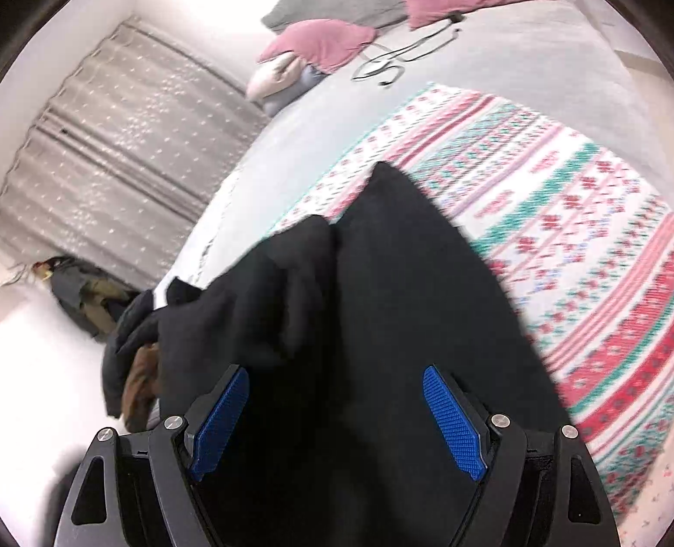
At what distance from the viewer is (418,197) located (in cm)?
24.4

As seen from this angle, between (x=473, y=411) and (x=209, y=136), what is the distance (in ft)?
8.99

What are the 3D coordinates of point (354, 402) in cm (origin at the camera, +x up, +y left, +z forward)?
(-8.7, -1.2, 16.7)

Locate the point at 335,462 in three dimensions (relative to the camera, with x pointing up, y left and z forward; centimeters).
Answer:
(-12.2, 0.1, 14.3)

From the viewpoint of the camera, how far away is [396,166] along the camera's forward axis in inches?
12.57

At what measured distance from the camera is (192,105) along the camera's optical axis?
1.90 meters

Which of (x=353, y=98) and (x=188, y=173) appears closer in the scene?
(x=353, y=98)

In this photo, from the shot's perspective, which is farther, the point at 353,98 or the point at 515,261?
the point at 353,98

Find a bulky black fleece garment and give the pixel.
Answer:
[379,338]

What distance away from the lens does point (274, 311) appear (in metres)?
0.18

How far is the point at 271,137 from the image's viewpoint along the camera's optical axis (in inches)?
44.32

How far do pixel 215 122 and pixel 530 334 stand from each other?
109.51 inches

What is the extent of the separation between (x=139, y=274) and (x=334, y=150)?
229.0 centimetres

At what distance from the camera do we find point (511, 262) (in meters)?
0.16

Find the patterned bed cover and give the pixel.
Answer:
(575, 252)

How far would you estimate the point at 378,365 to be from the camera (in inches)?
6.83

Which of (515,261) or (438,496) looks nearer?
(438,496)

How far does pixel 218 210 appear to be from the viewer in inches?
41.82

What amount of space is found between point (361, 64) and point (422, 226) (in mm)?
1013
